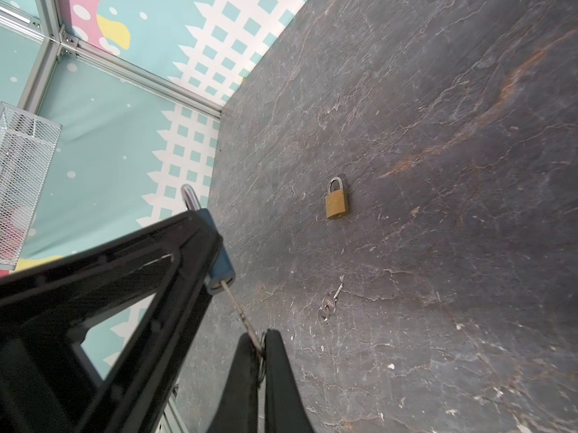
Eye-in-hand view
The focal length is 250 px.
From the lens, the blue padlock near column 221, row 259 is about 0.087 m away.
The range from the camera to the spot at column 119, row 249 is 0.076 m.
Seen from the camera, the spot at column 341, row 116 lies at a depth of 0.302 m.
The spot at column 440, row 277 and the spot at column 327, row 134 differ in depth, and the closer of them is the spot at column 440, row 277.
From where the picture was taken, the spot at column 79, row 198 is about 0.536 m away.
